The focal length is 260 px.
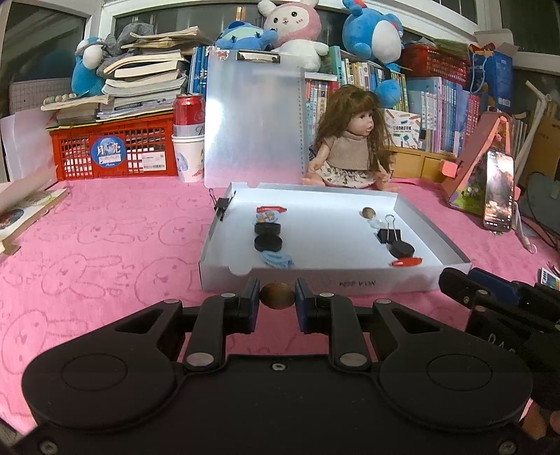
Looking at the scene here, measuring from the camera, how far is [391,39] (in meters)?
0.55

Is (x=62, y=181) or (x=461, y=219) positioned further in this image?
(x=62, y=181)

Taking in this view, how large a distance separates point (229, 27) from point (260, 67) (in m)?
0.21

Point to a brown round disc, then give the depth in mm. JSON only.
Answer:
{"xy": [277, 296], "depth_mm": 135}

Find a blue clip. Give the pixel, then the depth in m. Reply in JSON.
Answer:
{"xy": [277, 260], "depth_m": 0.278}

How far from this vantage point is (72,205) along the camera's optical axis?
39.0cm

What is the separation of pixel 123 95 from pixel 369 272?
1.960 feet

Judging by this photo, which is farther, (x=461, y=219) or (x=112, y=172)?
(x=112, y=172)

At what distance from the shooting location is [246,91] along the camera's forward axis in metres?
0.53

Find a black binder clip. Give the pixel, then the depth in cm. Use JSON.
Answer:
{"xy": [387, 233], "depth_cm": 34.8}

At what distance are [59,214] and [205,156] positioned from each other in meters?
0.32

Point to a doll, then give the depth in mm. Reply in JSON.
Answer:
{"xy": [350, 144], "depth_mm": 543}

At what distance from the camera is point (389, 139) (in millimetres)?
625

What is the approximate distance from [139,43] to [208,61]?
19.3cm

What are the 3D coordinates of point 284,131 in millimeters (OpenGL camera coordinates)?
(12, 196, -551)

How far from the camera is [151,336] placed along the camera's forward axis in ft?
0.21

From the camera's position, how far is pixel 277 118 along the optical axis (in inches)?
21.51

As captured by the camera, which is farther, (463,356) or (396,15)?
(396,15)

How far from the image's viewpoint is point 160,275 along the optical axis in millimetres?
255

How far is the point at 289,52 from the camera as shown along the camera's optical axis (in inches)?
22.57

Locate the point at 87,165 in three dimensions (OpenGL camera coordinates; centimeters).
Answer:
(-49.4, 14.2, -53.4)

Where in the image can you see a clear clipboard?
(252,119)

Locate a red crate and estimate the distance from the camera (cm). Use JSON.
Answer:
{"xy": [116, 151], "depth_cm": 53.3}
